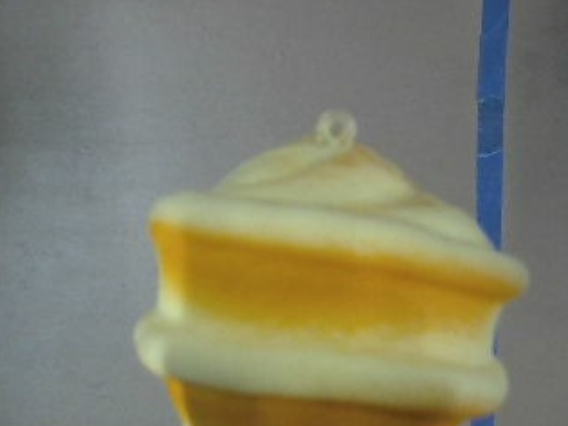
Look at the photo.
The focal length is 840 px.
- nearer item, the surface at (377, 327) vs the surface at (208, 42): The surface at (377, 327)
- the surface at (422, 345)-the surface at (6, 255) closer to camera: The surface at (422, 345)
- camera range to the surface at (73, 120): 13.5 inches
